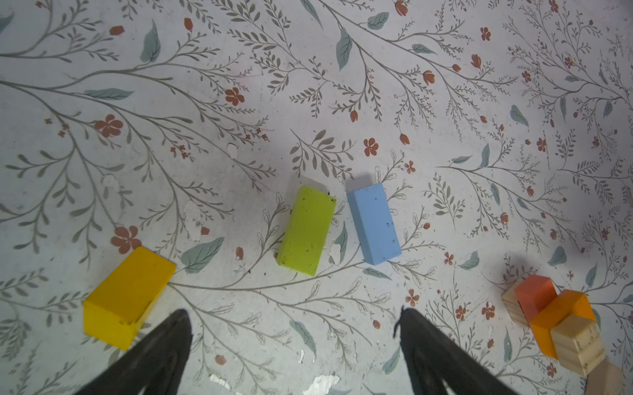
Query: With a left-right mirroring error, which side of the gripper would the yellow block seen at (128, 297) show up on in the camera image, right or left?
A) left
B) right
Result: B
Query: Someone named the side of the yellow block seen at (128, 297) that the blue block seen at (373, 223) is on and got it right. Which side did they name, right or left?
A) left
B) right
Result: B
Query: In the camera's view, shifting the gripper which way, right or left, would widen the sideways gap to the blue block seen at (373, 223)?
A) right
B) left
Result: B
